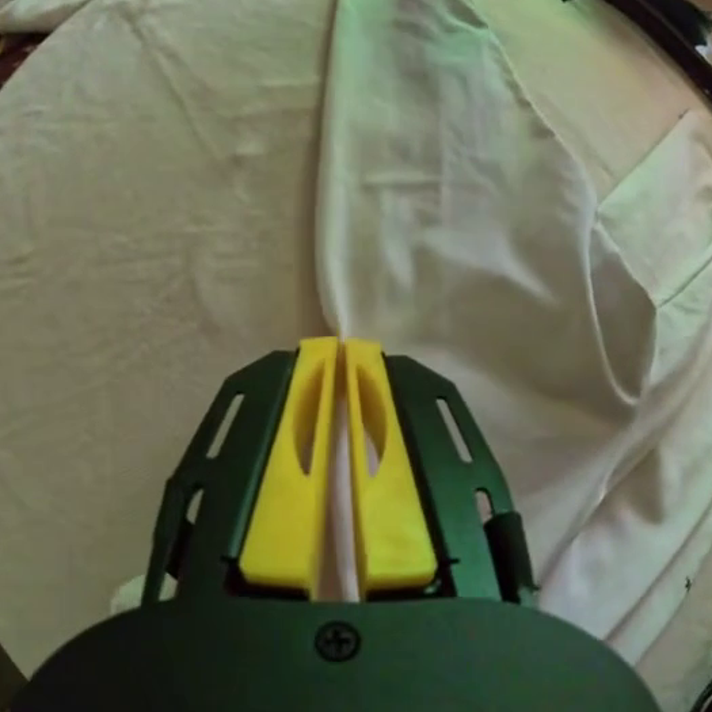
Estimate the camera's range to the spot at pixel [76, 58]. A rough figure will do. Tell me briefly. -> Roughly 7 inches.
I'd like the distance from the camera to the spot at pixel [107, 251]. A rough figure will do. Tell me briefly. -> About 6 inches.
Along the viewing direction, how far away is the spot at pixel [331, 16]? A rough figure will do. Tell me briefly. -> 9 inches or so.
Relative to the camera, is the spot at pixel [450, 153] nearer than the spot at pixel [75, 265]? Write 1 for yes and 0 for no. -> 0
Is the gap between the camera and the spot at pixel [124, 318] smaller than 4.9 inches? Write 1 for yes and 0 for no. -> 0
